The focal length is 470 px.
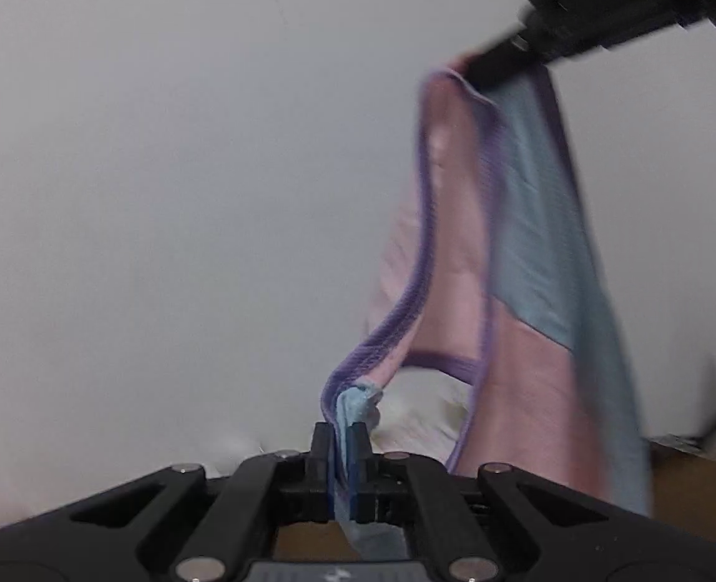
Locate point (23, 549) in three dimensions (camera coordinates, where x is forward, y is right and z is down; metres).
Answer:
(0.049, -0.052, 0.039)

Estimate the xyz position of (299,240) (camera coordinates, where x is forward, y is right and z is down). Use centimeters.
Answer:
(79.1, -9.9, -8.8)

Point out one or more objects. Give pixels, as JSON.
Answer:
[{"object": "pink-and-blue garment", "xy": [514, 273]}]

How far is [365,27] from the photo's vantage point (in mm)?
826

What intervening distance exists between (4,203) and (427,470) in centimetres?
90.5

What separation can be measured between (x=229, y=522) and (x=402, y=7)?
1.012 meters

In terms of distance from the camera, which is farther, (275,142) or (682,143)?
(682,143)

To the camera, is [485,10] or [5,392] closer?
[5,392]

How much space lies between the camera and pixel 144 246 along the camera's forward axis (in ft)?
2.398

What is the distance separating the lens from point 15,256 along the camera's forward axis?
26.46 inches

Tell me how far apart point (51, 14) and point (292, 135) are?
0.617 meters

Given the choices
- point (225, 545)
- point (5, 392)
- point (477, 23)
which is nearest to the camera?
point (225, 545)

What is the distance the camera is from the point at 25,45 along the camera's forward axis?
671mm

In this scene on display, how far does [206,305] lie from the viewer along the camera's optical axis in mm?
754

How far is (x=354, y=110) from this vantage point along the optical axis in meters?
0.816

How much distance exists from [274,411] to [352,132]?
1.698 feet

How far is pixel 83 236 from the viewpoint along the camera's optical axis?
0.706 metres

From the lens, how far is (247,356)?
766mm
